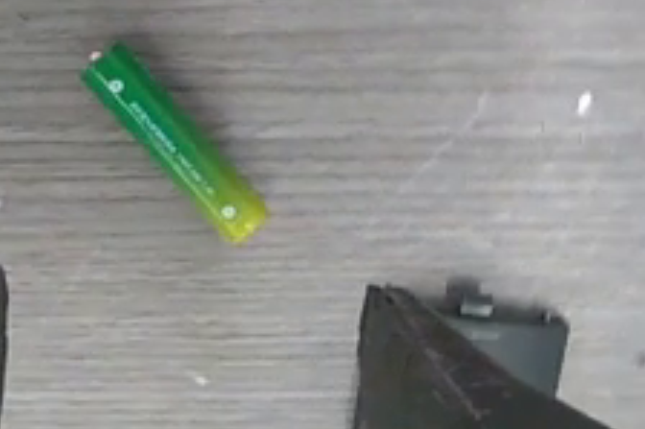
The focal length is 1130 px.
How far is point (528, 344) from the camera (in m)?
0.217
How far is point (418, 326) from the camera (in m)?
0.122
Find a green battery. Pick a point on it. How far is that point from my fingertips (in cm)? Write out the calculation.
Where the fingertips would meet: pixel (179, 302), depth ≈ 14.9 cm
Green battery: pixel (174, 139), depth ≈ 20.6 cm
Forward = object depth - fingertip depth = 20.6 - 14.9 = 5.7 cm
Right of the fingertips ≈ -0.2 cm
Down from the fingertips ≈ -2.3 cm
Straight-line distance = √(forward² + right² + down²) = √(5.7² + (-0.2)² + (-2.3)²) = 6.1 cm
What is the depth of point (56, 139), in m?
0.214
